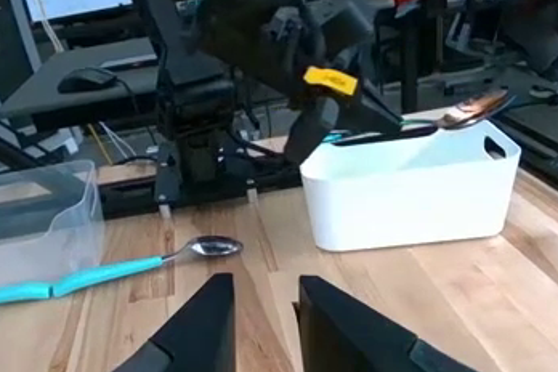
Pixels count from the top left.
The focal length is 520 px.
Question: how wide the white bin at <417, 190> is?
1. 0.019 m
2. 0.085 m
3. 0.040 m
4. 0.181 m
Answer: 4. 0.181 m

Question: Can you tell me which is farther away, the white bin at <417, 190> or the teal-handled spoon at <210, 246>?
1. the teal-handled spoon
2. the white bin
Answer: 1. the teal-handled spoon

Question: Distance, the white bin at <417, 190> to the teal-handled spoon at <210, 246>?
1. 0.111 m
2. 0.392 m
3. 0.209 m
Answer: 3. 0.209 m

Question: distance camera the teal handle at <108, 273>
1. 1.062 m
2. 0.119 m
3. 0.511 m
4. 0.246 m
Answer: 3. 0.511 m

